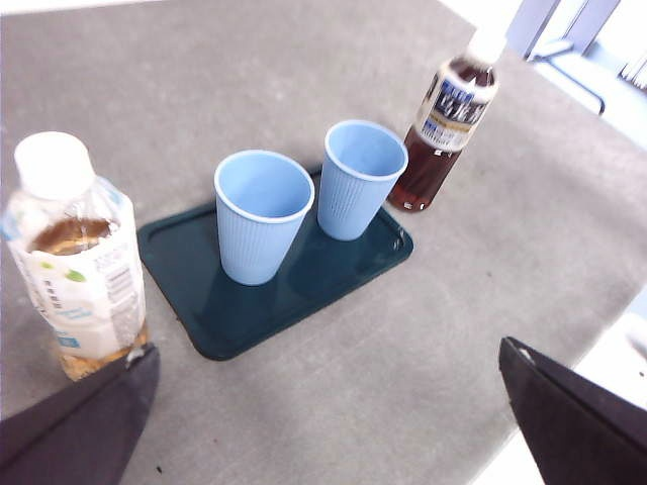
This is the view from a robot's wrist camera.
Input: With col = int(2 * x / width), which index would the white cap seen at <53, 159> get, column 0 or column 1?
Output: column 0
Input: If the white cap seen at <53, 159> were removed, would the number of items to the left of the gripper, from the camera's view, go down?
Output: yes
